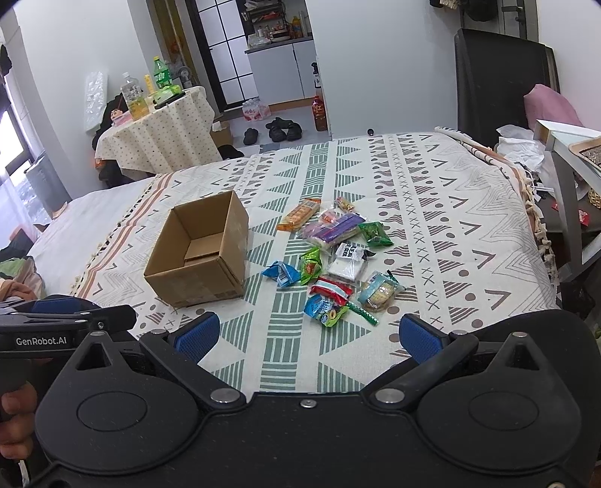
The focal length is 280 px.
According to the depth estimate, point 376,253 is 0.48m from the camera.
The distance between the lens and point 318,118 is 2.03m.
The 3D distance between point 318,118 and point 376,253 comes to 1.85m.
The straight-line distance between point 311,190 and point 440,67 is 1.42m.
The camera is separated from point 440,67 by 1.33m.
